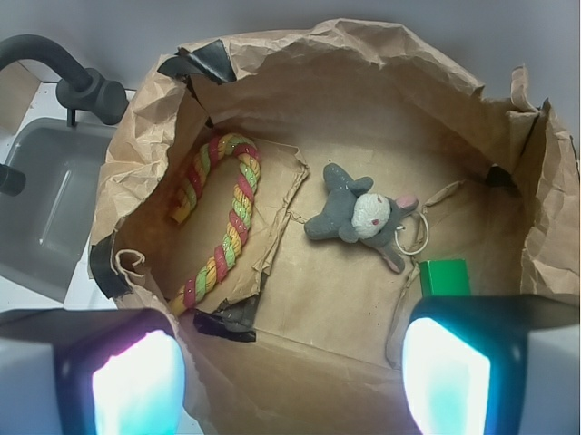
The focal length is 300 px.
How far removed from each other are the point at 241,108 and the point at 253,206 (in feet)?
0.268

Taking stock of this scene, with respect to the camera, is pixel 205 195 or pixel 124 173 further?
pixel 205 195

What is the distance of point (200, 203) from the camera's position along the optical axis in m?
0.259

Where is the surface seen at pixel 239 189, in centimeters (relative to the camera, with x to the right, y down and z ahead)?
(-3.0, -2.6, 24.3)

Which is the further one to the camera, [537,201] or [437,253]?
[437,253]

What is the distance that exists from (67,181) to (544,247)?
49.8 cm

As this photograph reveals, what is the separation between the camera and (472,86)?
145mm

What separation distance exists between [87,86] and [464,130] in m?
0.332

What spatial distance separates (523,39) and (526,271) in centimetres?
15.0

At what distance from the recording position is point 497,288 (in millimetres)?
205

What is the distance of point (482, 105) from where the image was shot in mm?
151

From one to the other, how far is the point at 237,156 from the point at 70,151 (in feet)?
0.911

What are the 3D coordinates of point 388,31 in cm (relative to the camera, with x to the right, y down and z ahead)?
(6.4, -10.9, 16.3)

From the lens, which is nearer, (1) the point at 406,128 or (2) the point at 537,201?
(2) the point at 537,201

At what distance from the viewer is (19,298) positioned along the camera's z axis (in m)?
0.295

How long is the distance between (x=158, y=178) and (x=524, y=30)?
0.236m

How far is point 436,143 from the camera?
0.760 ft

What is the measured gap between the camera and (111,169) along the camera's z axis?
0.162m

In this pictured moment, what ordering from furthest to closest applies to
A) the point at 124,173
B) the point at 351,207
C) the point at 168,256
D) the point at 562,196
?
the point at 168,256 → the point at 351,207 → the point at 124,173 → the point at 562,196

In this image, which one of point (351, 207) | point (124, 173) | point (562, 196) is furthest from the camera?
point (351, 207)

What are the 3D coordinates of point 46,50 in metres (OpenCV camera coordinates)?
(-0.197, -0.147, 0.233)

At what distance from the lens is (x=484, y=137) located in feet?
0.562

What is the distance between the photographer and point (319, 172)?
251 mm
